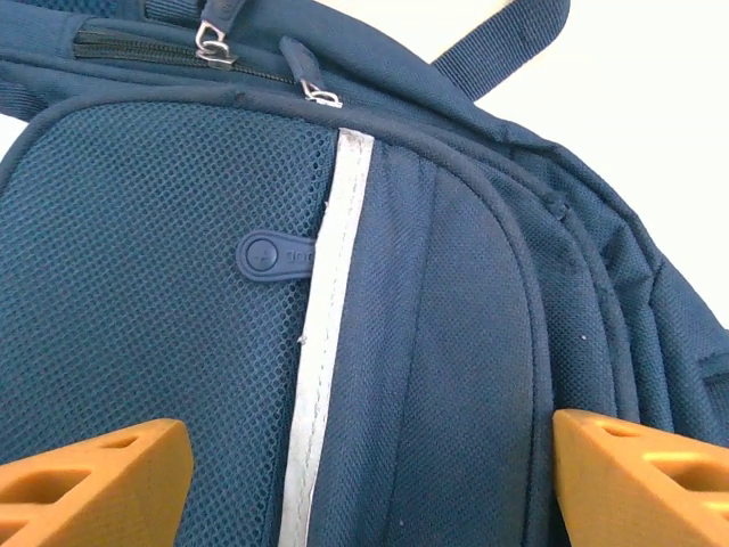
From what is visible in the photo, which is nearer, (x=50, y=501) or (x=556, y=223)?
(x=50, y=501)

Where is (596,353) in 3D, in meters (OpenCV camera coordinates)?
(0.055, 0.019, 0.104)

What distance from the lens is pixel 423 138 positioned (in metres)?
0.116

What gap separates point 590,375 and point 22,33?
0.200 m

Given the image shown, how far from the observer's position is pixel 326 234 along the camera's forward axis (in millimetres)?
109

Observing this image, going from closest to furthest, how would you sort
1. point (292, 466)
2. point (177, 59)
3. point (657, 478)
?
1. point (657, 478)
2. point (292, 466)
3. point (177, 59)

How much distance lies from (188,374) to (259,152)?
0.193ft

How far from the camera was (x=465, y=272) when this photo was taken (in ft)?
0.365

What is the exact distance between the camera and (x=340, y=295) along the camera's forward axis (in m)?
0.106

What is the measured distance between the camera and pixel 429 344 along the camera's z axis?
0.355 ft

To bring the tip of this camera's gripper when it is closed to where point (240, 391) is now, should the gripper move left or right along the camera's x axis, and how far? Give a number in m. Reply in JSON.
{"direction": "left", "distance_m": 0.030}

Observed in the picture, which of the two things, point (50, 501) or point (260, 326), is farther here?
point (260, 326)

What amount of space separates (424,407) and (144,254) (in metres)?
0.080

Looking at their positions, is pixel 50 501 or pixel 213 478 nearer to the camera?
pixel 50 501

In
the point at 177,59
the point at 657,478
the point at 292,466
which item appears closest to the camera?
the point at 657,478

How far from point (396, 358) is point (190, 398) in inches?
1.96

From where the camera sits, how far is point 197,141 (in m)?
0.120

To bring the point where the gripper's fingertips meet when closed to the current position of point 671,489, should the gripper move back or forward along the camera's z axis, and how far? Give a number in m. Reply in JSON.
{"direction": "back", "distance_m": 0.032}

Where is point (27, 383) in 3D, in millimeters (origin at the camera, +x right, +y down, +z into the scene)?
(-82, 27, 109)

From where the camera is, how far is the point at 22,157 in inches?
4.90

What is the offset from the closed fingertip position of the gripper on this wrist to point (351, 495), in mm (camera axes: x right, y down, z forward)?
(-4, 14, 4)

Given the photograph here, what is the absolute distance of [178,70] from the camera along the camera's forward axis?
0.475 feet

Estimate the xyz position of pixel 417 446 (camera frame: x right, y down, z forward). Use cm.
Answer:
(1.3, 4.0, 10.3)

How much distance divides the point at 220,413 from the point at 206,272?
3.4cm

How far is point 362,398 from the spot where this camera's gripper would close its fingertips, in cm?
1.1

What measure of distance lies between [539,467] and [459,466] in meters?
0.017

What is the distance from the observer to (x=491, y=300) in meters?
0.108
